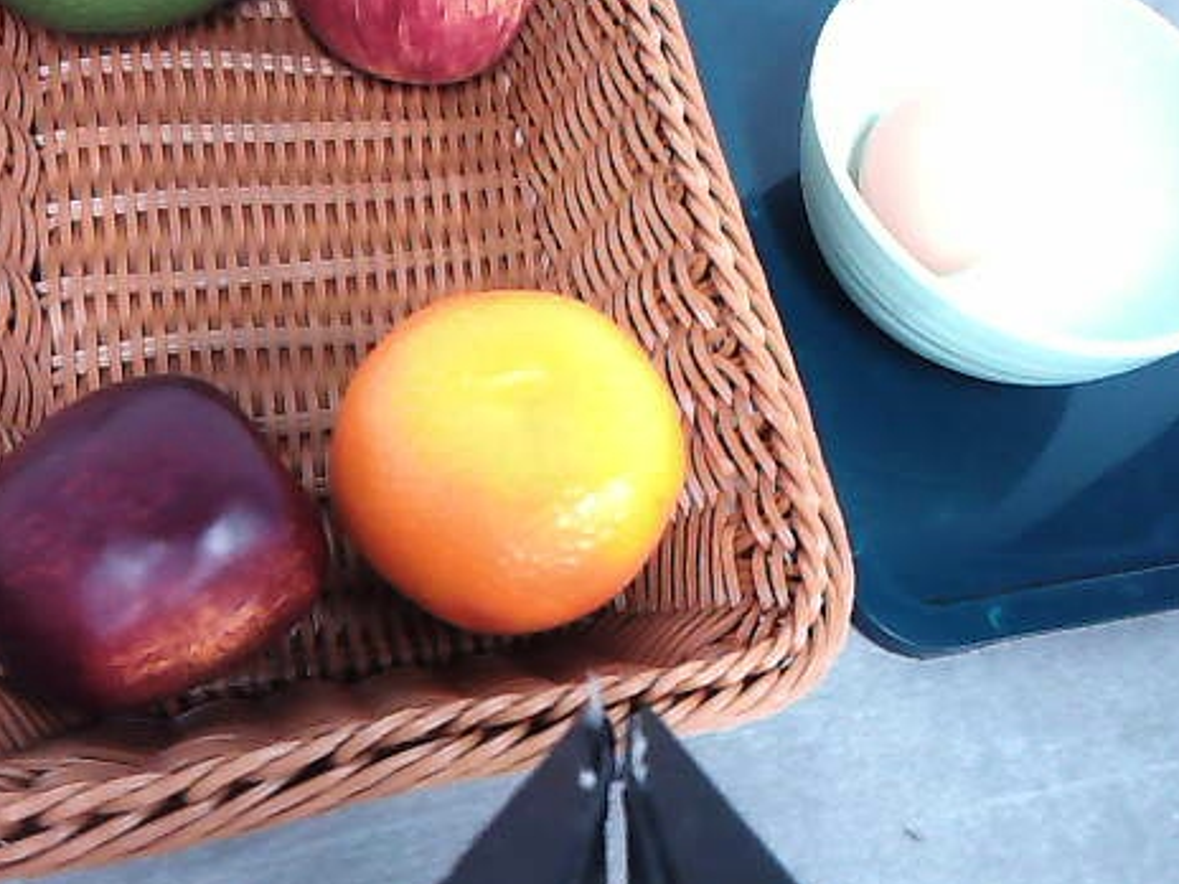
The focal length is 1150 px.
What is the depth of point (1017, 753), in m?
0.307
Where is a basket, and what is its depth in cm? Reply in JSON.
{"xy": [44, 217], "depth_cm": 29.2}
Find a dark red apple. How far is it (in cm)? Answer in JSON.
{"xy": [141, 547], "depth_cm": 20.9}
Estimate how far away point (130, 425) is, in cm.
21.7
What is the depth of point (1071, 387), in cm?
35.8
